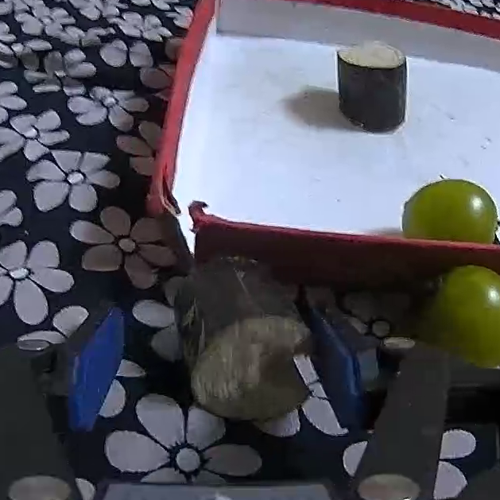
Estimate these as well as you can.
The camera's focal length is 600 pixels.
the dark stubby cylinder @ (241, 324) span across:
3 centimetres
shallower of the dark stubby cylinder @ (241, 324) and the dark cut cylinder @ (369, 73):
the dark stubby cylinder
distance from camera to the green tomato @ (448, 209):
20 centimetres
